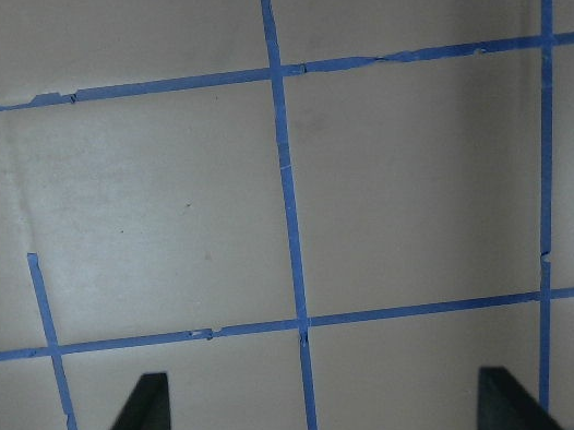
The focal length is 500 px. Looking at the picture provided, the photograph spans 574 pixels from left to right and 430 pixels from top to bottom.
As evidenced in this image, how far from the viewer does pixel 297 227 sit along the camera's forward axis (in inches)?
18.81

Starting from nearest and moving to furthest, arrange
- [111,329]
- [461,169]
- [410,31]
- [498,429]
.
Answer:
[498,429]
[410,31]
[461,169]
[111,329]

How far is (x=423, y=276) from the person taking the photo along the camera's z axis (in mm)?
493

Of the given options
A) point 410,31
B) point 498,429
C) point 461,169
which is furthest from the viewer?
point 461,169

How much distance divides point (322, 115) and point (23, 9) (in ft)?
0.89

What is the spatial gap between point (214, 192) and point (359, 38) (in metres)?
0.19

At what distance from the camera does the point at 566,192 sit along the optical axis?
47.4 cm

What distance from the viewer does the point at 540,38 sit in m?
0.44

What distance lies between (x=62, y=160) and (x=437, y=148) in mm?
341

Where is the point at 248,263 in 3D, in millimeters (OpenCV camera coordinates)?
(-37, 46, 486)

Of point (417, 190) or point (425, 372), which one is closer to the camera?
point (417, 190)

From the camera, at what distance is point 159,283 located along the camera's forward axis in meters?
0.49

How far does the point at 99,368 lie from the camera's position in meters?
0.51

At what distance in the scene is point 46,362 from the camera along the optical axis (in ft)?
1.67

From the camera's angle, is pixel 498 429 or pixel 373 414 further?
pixel 373 414

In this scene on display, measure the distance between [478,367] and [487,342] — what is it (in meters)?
0.03

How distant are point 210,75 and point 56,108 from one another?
140mm

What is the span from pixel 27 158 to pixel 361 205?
0.31 meters

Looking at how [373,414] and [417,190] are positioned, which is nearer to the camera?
[417,190]

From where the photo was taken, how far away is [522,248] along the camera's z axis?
48.8 centimetres

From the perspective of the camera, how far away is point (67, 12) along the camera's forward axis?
1.391 ft

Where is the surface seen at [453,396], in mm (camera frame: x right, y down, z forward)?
(172, 188, 528)

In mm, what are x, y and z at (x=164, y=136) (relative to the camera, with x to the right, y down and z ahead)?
(-111, -70, 453)
